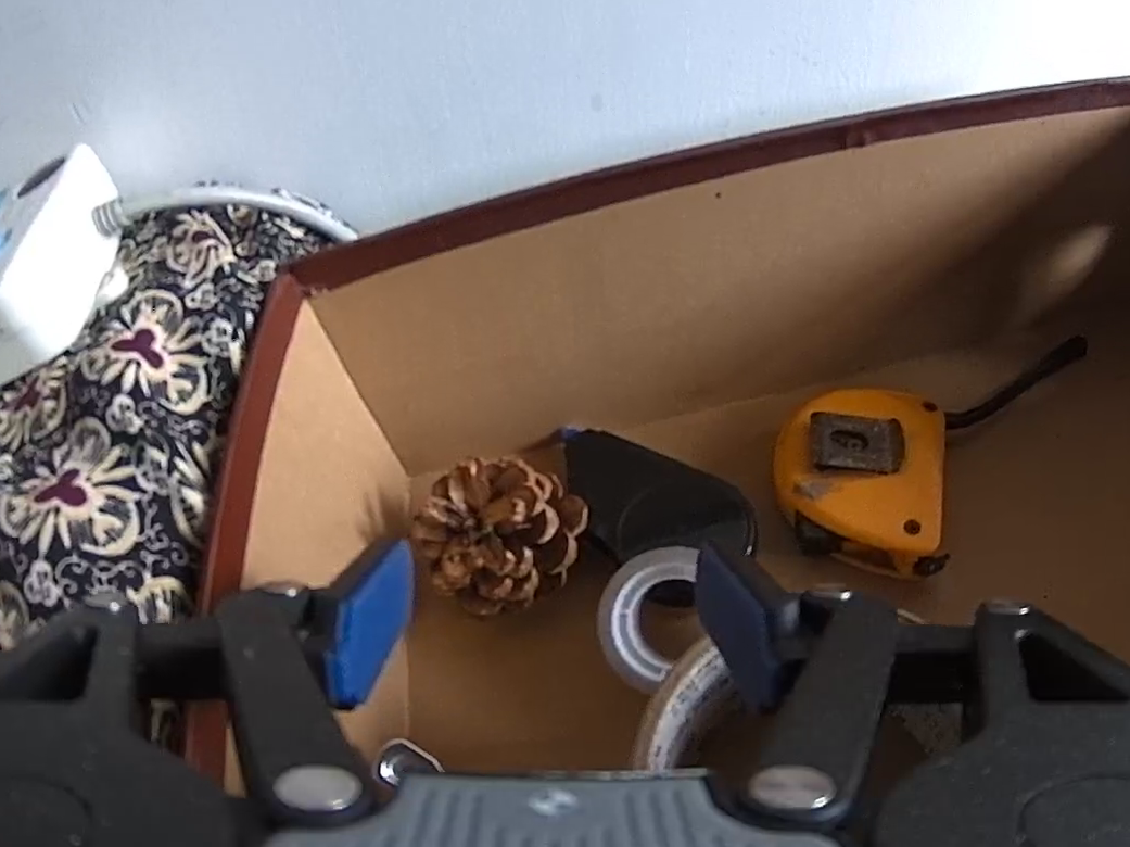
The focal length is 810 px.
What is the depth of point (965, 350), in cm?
28.3
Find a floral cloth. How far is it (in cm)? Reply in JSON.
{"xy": [24, 491], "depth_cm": 16.5}
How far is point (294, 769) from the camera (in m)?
0.062
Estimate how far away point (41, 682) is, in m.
0.072
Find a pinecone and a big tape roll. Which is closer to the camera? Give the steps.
Pinecone: pixel (497, 532), depth ≈ 23.9 cm
Big tape roll: pixel (692, 703), depth ≈ 17.9 cm
Comparison: 17.9 < 23.9
Answer: big tape roll
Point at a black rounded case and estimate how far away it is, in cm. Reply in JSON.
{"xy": [659, 503], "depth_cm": 25.6}
